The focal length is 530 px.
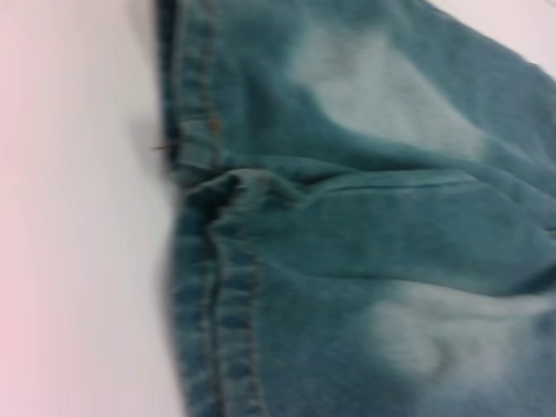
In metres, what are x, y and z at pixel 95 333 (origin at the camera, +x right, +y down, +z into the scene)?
(-0.064, 0.044, 0.193)

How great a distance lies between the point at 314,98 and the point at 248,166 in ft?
0.27

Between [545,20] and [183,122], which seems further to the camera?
[545,20]

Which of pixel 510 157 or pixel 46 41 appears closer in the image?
pixel 46 41

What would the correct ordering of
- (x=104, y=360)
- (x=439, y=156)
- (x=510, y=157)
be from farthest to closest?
(x=510, y=157) > (x=439, y=156) > (x=104, y=360)

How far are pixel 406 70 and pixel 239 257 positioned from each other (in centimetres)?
21.6

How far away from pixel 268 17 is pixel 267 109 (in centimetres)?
5.8

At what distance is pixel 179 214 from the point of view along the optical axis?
0.23 metres

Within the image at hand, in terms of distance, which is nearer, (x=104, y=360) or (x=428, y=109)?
(x=104, y=360)

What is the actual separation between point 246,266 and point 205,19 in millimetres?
124

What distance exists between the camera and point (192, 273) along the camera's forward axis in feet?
0.72

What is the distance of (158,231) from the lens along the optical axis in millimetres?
220

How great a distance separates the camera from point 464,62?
16.49 inches

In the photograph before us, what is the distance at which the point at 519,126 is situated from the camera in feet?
1.47

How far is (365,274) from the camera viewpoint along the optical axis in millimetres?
275

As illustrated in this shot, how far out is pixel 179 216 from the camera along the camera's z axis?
0.23m

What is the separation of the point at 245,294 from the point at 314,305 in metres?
0.04

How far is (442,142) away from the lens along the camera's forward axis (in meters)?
0.37

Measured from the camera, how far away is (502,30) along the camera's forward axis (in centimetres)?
50.6

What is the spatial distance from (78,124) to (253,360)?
0.393 ft

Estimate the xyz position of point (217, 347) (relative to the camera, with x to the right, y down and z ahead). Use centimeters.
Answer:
(-2.2, 5.6, 21.7)

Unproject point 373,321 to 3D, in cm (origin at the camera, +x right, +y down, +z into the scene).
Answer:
(5.0, 5.5, 26.2)

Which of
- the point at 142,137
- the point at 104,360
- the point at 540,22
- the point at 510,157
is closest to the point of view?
the point at 104,360
